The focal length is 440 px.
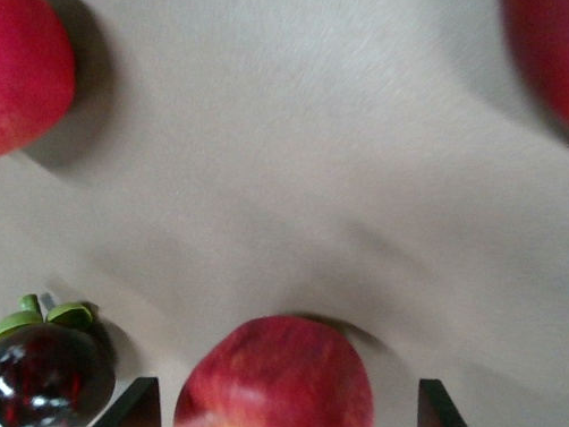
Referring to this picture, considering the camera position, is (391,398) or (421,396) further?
(391,398)

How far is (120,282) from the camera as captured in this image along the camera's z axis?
0.221m

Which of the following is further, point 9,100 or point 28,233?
point 28,233

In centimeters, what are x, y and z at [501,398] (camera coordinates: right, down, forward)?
(8.6, 7.3, 16.4)

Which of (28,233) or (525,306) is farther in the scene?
(28,233)

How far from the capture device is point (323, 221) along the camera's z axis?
6.95 inches

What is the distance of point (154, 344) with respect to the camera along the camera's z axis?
22.2 centimetres

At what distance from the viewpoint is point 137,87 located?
19.5 centimetres

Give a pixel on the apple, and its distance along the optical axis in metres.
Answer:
(273,408), 0.129 metres

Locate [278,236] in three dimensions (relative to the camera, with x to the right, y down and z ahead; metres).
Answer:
(-0.002, 0.010, 0.185)

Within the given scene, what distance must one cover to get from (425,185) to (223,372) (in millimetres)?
97

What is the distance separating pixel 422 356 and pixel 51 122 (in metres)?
0.181

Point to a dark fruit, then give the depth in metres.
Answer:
(35, 377), 0.192 metres

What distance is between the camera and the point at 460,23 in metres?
0.146

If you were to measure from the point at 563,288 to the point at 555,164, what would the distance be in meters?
0.045

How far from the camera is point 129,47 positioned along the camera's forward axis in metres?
0.193

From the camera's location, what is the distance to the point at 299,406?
0.130 m

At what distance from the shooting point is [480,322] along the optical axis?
16.1 centimetres

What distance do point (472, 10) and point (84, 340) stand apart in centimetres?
21.2
